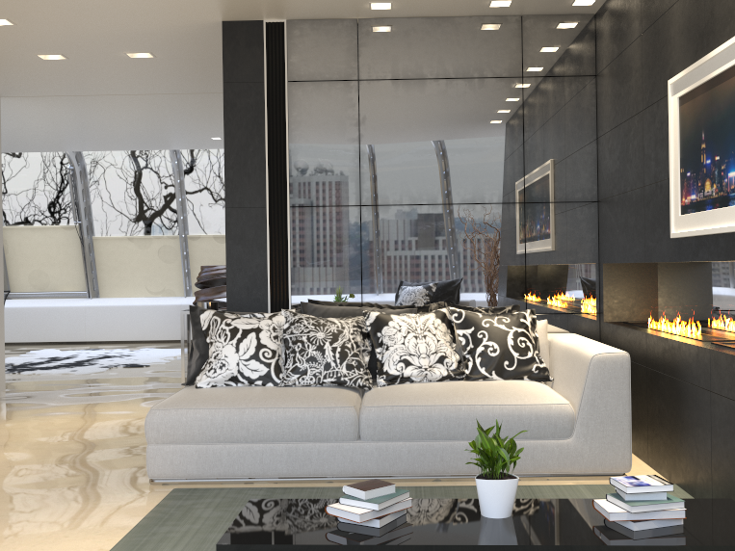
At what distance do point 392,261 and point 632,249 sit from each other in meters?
1.65

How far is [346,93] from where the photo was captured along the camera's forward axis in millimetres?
5963

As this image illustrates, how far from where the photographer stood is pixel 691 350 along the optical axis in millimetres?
4141

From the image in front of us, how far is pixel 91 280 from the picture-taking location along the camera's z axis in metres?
14.0

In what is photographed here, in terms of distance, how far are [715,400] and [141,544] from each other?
2593 mm

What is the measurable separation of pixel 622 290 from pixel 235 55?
314cm

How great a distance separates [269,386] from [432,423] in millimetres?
1076

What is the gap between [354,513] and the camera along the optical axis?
3.14 m

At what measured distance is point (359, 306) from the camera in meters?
5.98

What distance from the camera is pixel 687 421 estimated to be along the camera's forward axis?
4214 mm

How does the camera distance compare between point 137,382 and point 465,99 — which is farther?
point 137,382

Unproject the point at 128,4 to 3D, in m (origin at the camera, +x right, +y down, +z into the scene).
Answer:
(-1.56, -1.77, 5.58)

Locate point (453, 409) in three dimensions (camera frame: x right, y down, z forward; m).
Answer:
(0.46, 0.72, 4.58)

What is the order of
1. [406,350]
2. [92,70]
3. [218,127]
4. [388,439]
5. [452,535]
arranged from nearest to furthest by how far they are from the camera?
[452,535] < [388,439] < [406,350] < [92,70] < [218,127]

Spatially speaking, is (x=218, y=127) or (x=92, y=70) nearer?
(x=92, y=70)

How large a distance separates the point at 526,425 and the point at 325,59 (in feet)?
9.64

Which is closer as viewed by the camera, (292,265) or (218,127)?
(292,265)

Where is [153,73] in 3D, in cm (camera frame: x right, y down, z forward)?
(-189, -178, 755)

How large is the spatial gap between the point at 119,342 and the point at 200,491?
10113 mm

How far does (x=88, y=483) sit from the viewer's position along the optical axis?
4714mm

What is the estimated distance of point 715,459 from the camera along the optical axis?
386cm

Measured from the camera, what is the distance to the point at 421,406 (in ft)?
15.1

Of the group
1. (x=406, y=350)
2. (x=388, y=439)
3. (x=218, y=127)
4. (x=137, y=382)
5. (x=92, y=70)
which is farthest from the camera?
(x=218, y=127)
